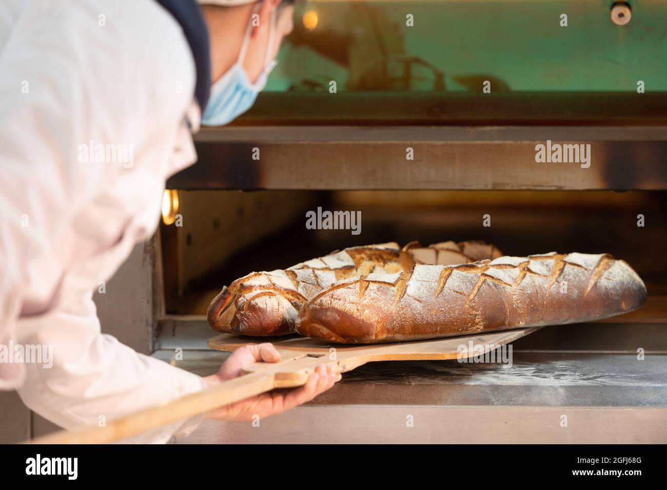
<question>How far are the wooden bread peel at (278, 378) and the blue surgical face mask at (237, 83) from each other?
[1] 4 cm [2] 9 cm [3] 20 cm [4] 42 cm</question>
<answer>4</answer>
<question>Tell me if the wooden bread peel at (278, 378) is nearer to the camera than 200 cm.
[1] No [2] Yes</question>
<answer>2</answer>
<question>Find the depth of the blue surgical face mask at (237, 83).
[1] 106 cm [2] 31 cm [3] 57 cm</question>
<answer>1</answer>
